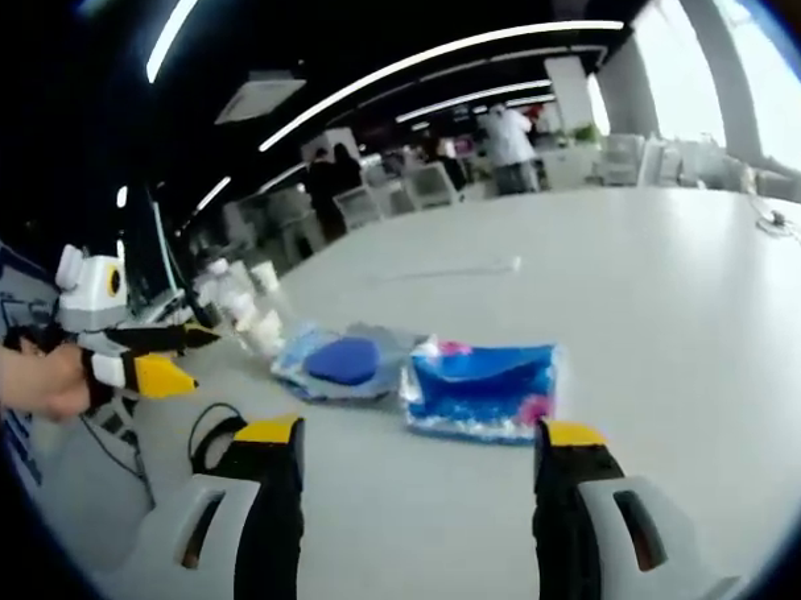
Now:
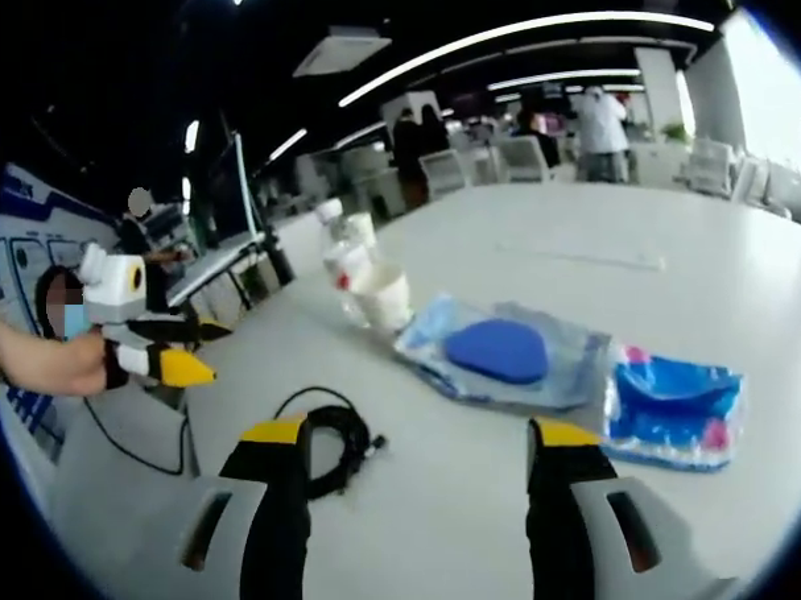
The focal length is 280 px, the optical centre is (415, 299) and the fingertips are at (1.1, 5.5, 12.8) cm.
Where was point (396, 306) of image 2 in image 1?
[269, 337]
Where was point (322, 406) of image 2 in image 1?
[221, 416]
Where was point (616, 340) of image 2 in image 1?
[432, 338]
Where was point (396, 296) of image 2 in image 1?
[268, 329]
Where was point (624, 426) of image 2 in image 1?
[429, 408]
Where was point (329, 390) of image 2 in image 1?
[226, 405]
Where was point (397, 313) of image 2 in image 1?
[271, 342]
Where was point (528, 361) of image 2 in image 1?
[360, 366]
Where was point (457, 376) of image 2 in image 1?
[312, 384]
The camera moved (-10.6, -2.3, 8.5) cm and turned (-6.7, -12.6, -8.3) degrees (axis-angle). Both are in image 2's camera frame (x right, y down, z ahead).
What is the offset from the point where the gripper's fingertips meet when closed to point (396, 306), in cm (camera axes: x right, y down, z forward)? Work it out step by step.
In image 1: (269, 337)
Lens distortion: too large to triangulate
Depth ≈ 30.9 cm
Right of the camera = (x − centre x) × depth ÷ focal length = (396 − 415) × 30.9 ÷ 280 = -2.1 cm
Down from the camera = (y − centre y) × depth ÷ focal length = (306 − 299) × 30.9 ÷ 280 = 0.8 cm
Offset = (right, down, depth) − fingertips = (-2.1, 0.8, 30.9) − (1.1, 5.5, 12.8) = (-3.2, -4.7, 18.1) cm
Between the fingers? no
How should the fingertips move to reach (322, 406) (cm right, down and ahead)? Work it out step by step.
In image 1: (221, 416)
Lens distortion: too large to triangulate
Depth ≈ 26.6 cm
Right of the camera ≈ -9.7 cm
Down from the camera ≈ 11.3 cm
Offset = (right, down, depth) − fingertips = (-9.7, 11.3, 26.6) − (1.1, 5.5, 12.8) = (-10.8, 5.8, 13.8) cm
Between the fingers? no
